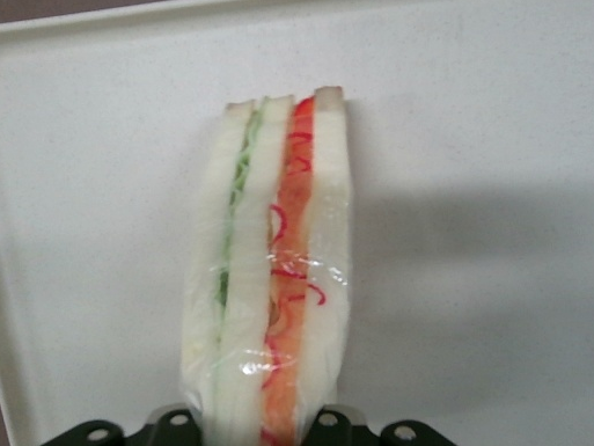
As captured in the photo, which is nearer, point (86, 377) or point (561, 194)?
point (561, 194)

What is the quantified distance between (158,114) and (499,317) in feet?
0.589

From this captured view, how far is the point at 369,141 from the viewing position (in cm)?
19.5

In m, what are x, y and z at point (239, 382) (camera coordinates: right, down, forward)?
(-0.015, 0.041, 0.113)

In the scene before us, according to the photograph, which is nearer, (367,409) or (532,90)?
(532,90)

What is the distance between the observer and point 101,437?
0.351 ft

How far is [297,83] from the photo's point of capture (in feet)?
0.638

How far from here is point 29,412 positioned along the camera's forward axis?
0.237m

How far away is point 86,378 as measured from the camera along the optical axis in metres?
0.231

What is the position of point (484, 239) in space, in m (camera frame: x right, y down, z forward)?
(0.082, 0.007, 0.196)

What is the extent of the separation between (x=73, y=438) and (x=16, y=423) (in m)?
0.171

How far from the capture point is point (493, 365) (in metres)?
0.205

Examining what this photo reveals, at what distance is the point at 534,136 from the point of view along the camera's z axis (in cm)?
18.7

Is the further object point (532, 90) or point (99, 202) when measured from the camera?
point (99, 202)

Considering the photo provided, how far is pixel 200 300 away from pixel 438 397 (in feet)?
0.464

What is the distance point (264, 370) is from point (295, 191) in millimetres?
53

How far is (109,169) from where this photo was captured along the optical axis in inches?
8.27
